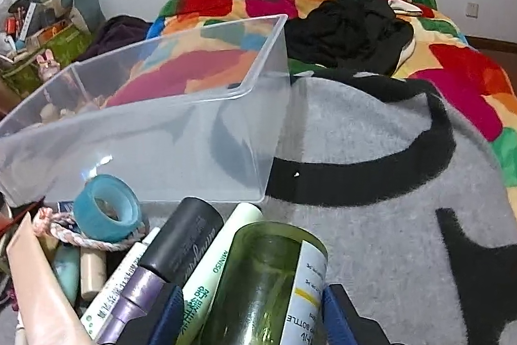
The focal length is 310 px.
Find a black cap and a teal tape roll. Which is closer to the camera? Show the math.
Black cap: at (187, 233), depth ≈ 14.5 cm
Teal tape roll: at (105, 188), depth ≈ 16.5 cm
Depths: 14.5 < 16.5
Answer: black cap
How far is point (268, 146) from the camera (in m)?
0.185
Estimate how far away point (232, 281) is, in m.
0.108
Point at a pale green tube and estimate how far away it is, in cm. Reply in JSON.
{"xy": [201, 286], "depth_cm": 13.1}
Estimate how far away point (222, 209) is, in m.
0.183
